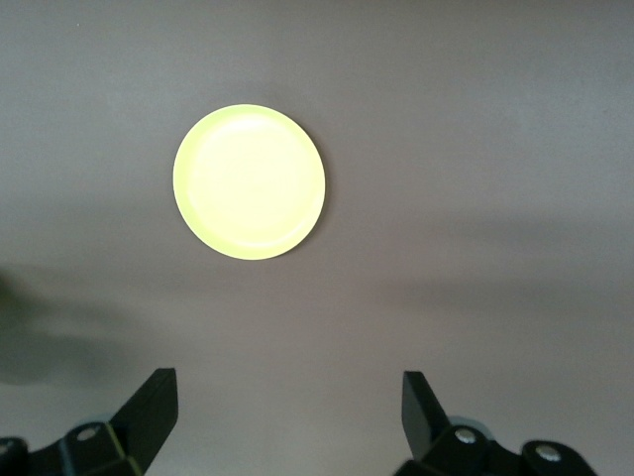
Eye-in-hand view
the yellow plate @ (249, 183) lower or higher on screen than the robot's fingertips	higher
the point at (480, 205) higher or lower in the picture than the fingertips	higher
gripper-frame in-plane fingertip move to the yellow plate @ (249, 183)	left: 7.3 cm / up: 9.2 cm
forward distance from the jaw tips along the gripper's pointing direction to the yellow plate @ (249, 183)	32.1 cm
